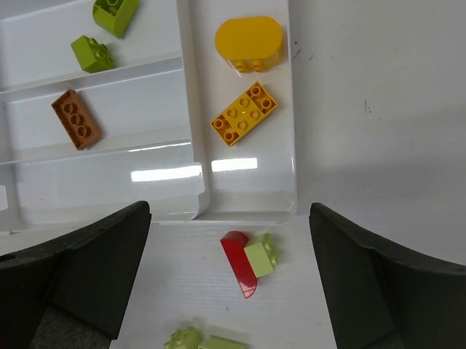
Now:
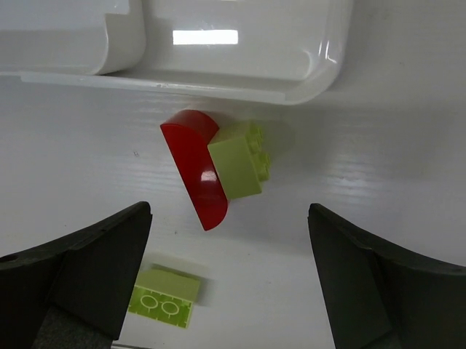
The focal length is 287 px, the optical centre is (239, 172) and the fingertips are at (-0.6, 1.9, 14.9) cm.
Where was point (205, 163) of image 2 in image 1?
[243, 258]
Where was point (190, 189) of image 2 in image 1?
[236, 274]
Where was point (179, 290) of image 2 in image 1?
out of view
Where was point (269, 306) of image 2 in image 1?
out of view
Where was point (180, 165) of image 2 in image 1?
[230, 260]
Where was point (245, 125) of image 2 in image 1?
[262, 236]
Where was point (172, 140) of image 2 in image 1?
[226, 247]
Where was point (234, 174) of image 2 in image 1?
[258, 262]
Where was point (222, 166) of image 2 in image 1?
[252, 259]
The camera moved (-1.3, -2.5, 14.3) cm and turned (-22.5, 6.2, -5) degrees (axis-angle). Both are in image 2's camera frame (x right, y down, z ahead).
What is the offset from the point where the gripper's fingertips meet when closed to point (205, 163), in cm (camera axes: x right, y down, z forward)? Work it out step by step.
Match in image 1: (243, 258)
Lens distortion: small
With the camera's turn undone = (243, 258) rotated by (22.5, -6.2, 5) degrees = (210, 142)
Disparity in y = 142 - 163 = -21 px
Pixels from centre = 142 - 172 = -30 px
Depth = (focal length * move down - pixels from centre * move ahead) / disparity = (287 * (-2.5) - (-30) * 14.3) / (-21) = (-717.5 - (-429)) / (-21) = -288.5 / (-21) = 13.7 cm
Right of the camera = (x - centre x) * depth / focal length = (205 - 239) * 13.7 / 287 = -1.6 cm
Down from the camera = (y - centre y) * depth / focal length = (163 - 172) * 13.7 / 287 = -0.4 cm
From the fingertips = (right, down, depth) - fingertips = (-1.6, -0.4, 13.7) - (-0.6, 1.9, 14.9) = (-1.0, -2.3, -1.2) cm
Between the fingers? no
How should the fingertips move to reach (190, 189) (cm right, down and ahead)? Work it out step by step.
Match in image 1: (236, 274)
Lens distortion: small
With the camera's turn undone = (236, 274) rotated by (22.5, -6.2, 5) degrees = (202, 156)
Disparity in y = 156 - 189 = -33 px
Pixels from centre = 156 - 172 = -16 px
Depth = (focal length * move down - pixels from centre * move ahead) / disparity = (287 * (-2.5) - (-16) * 14.3) / (-33) = (-717.5 - (-228.8)) / (-33) = -488.7 / (-33) = 14.8 cm
Right of the camera = (x - centre x) * depth / focal length = (190 - 239) * 14.8 / 287 = -2.5 cm
Down from the camera = (y - centre y) * depth / focal length = (189 - 172) * 14.8 / 287 = 0.9 cm
From the fingertips = (right, down, depth) - fingertips = (-2.5, 0.9, 14.8) - (-0.6, 1.9, 14.9) = (-1.9, -1.0, -0.1) cm
Between the fingers? maybe
